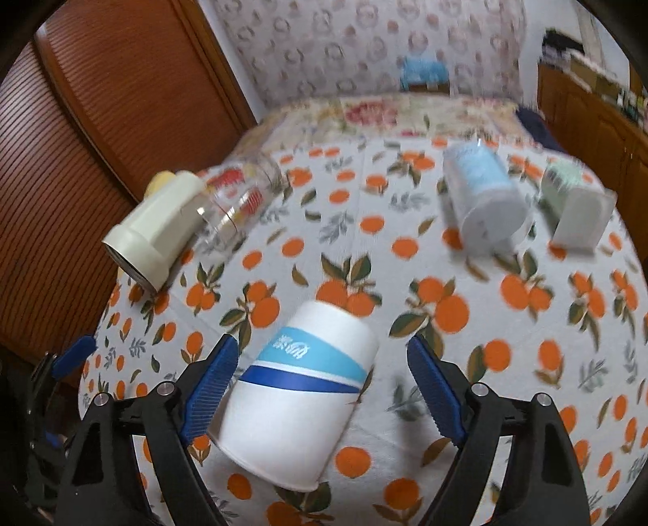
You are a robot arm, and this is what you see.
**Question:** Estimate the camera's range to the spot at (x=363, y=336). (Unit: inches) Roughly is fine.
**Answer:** The spot at (x=363, y=336) is at a depth of 5 inches.

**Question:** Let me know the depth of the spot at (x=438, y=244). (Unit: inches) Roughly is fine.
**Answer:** In this image, the depth of the spot at (x=438, y=244) is roughly 7 inches.

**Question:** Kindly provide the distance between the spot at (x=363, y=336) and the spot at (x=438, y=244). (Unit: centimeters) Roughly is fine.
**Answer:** The Euclidean distance from the spot at (x=363, y=336) to the spot at (x=438, y=244) measures 11 centimeters.

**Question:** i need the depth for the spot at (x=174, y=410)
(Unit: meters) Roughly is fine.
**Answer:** The depth of the spot at (x=174, y=410) is 0.06 meters.

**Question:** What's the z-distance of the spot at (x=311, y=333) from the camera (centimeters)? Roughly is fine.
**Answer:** From where the picture was taken, the spot at (x=311, y=333) is about 12 centimeters away.

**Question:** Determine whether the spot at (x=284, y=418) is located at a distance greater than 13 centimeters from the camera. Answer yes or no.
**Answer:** No.

